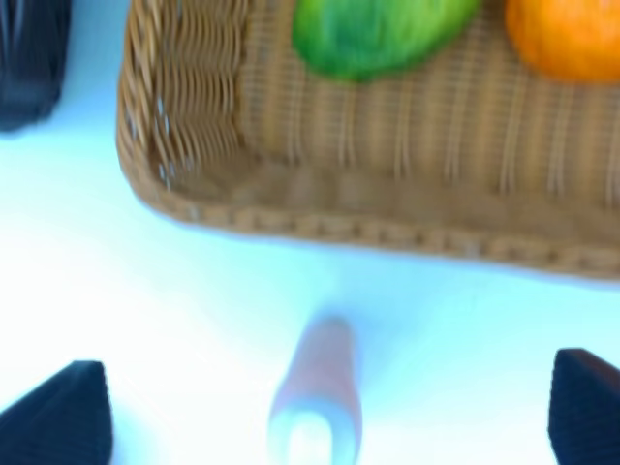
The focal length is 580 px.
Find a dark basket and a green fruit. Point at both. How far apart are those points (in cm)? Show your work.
Dark basket: at (33, 24), depth ≈ 23.5 cm
Green fruit: at (347, 39), depth ≈ 21.9 cm
Difference in the image plane ≈ 12.5 cm
Depth difference = 23.5 - 21.9 = 1.6 cm
Total distance = sqrt(difference in the image plane^2 + depth difference^2) = sqrt(12.5^2 + 1.6^2) = 12.6 cm
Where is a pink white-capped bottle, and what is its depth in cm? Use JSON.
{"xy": [315, 418], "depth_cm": 17.9}
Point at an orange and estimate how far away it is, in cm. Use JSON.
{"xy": [567, 39], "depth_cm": 22.0}
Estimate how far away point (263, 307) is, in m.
0.29
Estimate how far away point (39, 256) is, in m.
0.30
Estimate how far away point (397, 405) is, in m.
0.29
